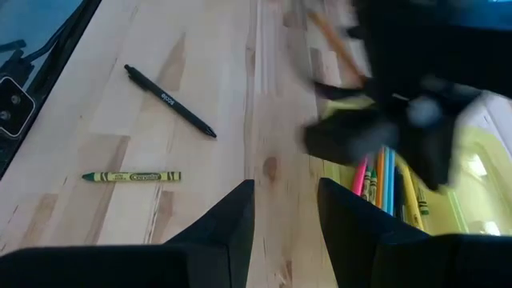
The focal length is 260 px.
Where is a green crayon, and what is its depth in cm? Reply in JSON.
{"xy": [132, 176], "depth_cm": 25.5}
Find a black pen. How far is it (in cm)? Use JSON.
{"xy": [170, 102], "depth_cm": 30.5}
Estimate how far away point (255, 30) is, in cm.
41.1
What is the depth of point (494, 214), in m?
0.334
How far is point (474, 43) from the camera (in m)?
0.135
